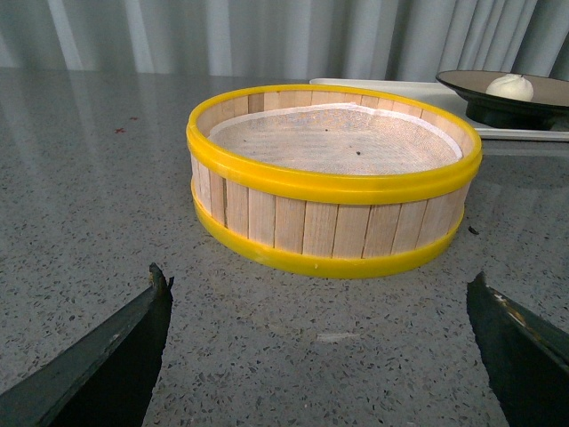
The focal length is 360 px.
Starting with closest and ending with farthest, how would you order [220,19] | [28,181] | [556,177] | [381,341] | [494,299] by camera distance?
[494,299] → [381,341] → [28,181] → [556,177] → [220,19]

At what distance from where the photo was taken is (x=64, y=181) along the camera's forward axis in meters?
0.30

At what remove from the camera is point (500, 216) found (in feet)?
0.94

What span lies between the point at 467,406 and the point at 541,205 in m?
0.23

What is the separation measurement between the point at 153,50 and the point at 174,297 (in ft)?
2.10

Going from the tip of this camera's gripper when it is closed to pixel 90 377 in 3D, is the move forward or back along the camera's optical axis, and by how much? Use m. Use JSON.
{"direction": "back", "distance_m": 0.037}

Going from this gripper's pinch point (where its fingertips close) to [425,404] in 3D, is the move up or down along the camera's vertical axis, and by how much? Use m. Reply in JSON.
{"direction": "down", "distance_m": 0.057}

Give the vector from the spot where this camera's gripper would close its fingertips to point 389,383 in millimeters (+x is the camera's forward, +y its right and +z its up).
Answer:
(54, 38, -51)

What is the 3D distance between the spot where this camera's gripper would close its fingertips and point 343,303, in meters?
0.10

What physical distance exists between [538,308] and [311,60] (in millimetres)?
621

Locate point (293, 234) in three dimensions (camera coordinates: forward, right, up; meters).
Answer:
(0.202, 0.006, -0.009)

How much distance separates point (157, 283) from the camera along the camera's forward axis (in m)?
0.10

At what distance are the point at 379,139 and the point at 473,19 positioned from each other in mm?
502

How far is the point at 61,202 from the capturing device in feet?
0.90

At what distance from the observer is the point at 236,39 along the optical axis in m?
0.69

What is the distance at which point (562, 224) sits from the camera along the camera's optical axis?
0.28 meters

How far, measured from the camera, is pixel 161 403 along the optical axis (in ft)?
0.47

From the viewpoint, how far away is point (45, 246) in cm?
22.7

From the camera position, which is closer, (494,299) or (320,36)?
(494,299)

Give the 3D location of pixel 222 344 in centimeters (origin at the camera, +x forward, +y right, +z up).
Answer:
(17.0, -3.0, -6.0)

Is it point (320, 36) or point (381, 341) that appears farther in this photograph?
point (320, 36)

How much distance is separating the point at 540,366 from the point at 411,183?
125 mm

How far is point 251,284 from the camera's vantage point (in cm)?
20.8

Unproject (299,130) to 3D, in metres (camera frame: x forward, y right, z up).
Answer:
(0.354, 0.015, 0.088)

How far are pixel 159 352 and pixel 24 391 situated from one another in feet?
0.11

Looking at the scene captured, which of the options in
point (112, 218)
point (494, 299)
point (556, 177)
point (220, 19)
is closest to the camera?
point (494, 299)

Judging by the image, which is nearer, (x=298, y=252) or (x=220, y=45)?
(x=298, y=252)
